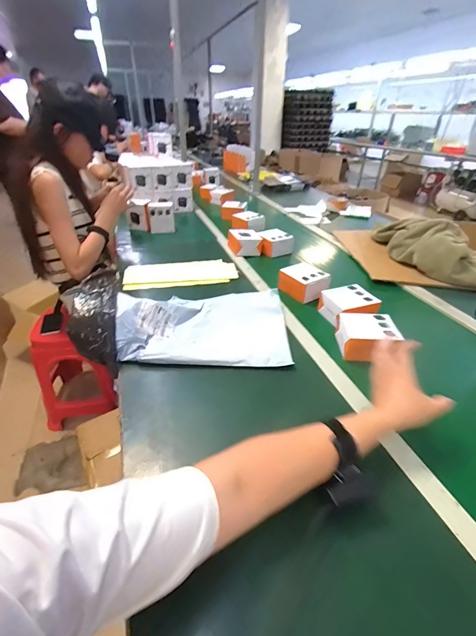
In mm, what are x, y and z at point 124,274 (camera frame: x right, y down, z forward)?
(-347, -134, 934)

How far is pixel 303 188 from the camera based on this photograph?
1.851 m

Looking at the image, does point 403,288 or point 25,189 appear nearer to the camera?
point 25,189

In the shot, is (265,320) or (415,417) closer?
(415,417)

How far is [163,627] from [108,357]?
16.69 inches

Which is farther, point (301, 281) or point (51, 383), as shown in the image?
point (51, 383)

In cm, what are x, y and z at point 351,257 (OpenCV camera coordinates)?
(40.2, -21.3, 107.9)

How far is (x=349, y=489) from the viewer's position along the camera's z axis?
390 millimetres

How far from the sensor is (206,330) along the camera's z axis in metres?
0.699

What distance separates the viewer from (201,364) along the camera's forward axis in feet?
2.067

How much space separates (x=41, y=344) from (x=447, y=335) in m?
1.328

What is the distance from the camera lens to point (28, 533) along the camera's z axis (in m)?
0.193

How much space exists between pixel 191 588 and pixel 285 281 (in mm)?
671

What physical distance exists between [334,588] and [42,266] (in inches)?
45.21

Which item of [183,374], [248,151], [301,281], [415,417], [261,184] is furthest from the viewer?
[248,151]

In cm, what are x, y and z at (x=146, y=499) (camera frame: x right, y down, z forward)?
(-8.1, 16.0, 26.9)

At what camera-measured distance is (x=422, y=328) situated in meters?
0.825

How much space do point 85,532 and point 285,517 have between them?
0.839ft

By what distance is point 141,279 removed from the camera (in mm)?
953

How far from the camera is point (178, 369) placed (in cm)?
62.5

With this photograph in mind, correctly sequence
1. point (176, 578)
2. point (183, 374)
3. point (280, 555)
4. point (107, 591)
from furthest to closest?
point (183, 374)
point (280, 555)
point (176, 578)
point (107, 591)

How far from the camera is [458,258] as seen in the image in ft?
2.780

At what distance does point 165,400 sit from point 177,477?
0.844 ft
